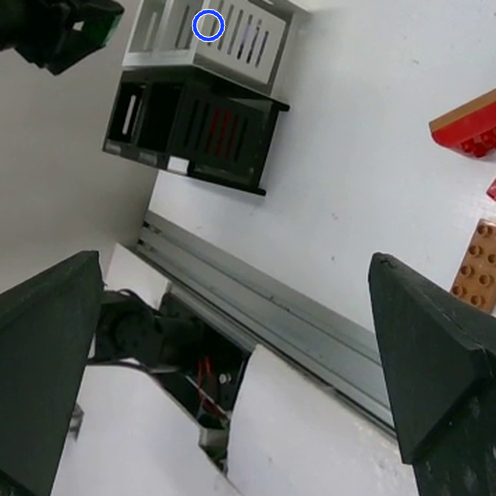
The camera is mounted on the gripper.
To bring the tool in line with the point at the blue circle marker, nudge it left.
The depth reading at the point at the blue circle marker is 21.8 in.
